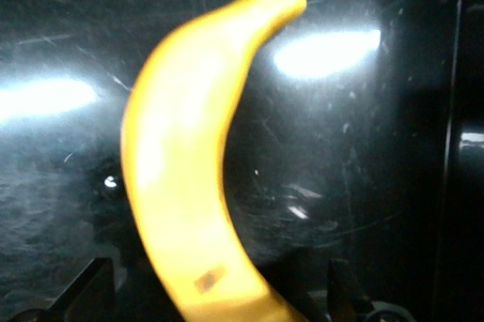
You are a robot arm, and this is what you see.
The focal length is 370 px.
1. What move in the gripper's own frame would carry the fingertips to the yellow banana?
0.8 centimetres to the left, 8.3 centimetres up and 3.6 centimetres back
